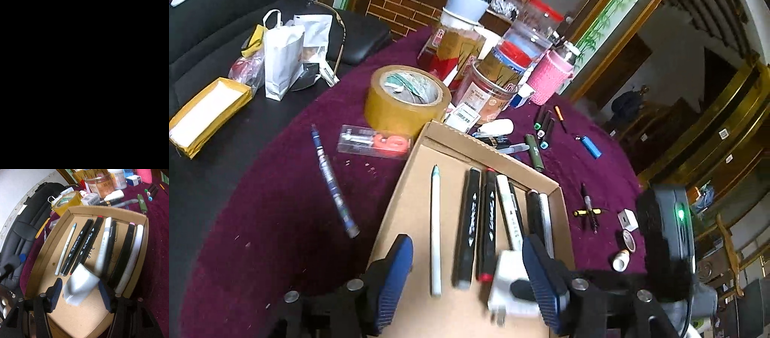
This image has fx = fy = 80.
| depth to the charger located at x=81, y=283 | 10cm |
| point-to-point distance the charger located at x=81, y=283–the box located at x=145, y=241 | 12cm |
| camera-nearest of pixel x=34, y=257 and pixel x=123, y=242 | pixel x=123, y=242 |
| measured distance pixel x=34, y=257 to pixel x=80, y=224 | 20cm |
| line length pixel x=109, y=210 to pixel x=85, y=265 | 12cm |
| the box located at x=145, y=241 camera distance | 10cm |
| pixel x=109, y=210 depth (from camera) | 14cm |
